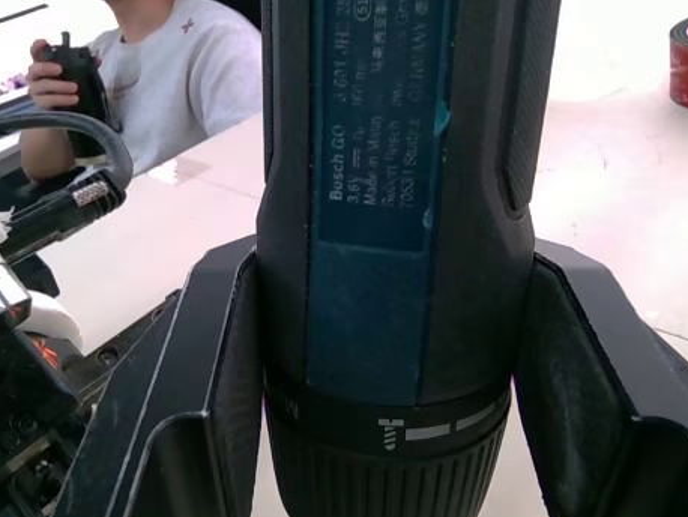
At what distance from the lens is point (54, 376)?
0.493ft

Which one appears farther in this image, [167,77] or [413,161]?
[167,77]

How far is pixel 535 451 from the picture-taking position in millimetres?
80

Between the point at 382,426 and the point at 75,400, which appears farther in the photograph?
the point at 75,400

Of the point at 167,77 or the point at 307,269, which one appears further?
the point at 167,77

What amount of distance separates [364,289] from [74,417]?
0.11m

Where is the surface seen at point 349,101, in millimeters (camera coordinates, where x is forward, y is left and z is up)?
(65, -1, 17)

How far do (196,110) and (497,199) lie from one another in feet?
2.92

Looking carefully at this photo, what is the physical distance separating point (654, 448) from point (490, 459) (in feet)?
0.11

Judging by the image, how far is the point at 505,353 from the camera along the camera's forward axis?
0.263 ft

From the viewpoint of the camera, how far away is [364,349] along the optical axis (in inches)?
2.97

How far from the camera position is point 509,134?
0.218ft

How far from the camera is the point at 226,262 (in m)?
0.08

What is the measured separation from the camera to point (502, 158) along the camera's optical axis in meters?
0.07

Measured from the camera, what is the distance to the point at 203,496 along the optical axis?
2.47 inches

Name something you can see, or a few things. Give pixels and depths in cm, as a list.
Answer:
- electric screwdriver (400, 181): 6.7 cm

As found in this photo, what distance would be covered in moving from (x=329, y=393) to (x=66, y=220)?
0.09 m

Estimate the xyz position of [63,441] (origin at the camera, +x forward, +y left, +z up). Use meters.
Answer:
(0.150, 0.071, -0.047)
